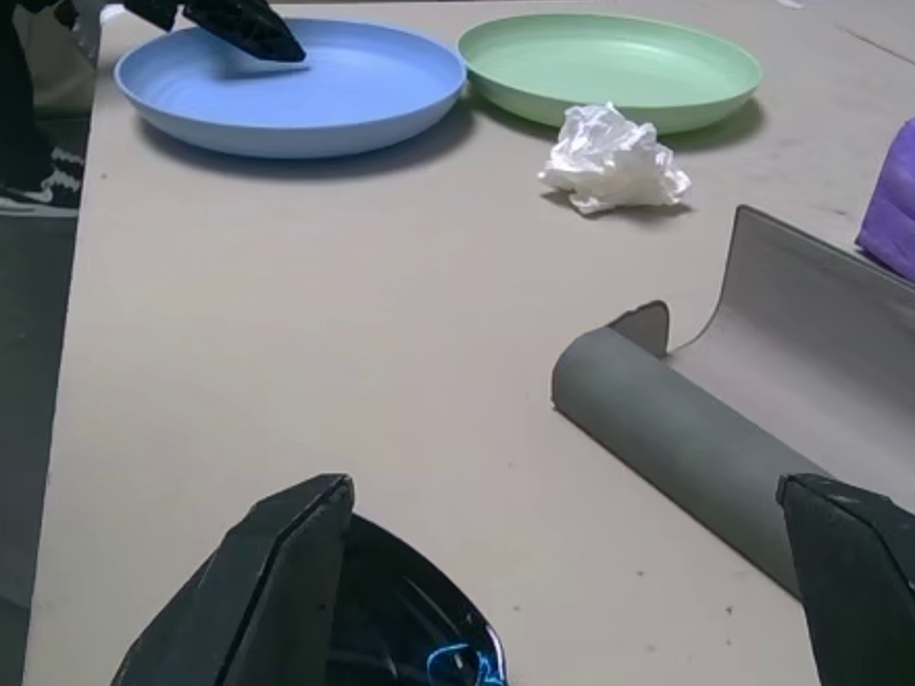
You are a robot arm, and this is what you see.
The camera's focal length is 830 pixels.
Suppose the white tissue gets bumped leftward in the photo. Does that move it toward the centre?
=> yes
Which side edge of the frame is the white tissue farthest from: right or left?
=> left
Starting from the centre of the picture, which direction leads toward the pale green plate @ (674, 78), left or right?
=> right
